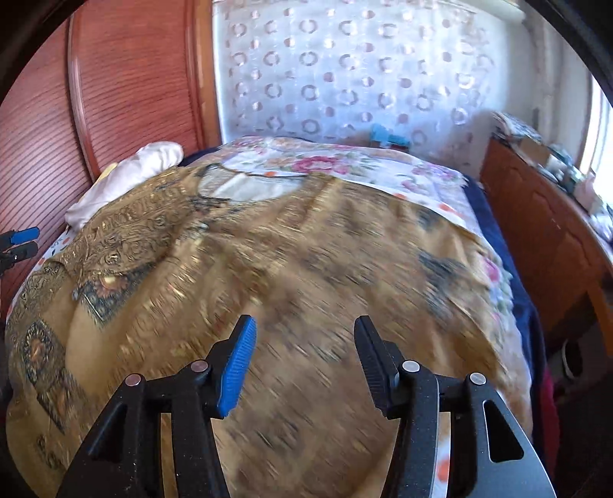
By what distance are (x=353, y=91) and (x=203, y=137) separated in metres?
1.169

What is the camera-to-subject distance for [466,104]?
116.8 cm

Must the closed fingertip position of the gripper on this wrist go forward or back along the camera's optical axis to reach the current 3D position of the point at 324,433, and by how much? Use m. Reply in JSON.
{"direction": "back", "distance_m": 0.024}

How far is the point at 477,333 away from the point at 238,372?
158 mm

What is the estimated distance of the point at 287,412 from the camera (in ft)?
0.375

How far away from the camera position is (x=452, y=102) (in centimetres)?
121.3

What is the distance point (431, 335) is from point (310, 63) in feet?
6.617

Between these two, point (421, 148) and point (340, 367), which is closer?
point (340, 367)

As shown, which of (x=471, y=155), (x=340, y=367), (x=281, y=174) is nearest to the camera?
(x=340, y=367)

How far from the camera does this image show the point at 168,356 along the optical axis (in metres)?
0.132

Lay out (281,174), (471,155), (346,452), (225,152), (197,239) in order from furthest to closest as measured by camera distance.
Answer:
1. (471,155)
2. (225,152)
3. (281,174)
4. (197,239)
5. (346,452)

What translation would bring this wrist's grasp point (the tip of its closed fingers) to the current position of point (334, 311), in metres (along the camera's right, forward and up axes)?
(0.019, 0.034, 0.001)

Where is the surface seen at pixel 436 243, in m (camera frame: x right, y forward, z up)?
(0.133, 0.214, 0.018)

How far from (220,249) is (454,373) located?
0.703ft

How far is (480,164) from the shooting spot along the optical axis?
4.709 ft

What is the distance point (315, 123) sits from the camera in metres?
1.718

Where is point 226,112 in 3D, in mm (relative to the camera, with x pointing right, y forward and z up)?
(-749, 1823, 1411)

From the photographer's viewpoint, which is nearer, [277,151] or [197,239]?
[197,239]

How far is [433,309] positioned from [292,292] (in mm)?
108

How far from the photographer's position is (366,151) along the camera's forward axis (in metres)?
1.136

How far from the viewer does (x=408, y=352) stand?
0.135 m

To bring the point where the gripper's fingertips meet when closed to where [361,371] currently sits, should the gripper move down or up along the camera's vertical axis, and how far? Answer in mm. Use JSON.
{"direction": "down", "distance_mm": 31}

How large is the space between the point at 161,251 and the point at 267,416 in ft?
0.612

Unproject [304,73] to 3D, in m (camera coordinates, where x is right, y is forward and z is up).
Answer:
(-0.008, 1.440, 1.487)

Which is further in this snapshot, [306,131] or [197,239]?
[306,131]

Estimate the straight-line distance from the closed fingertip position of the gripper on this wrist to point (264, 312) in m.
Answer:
0.043

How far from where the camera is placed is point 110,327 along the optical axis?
138mm
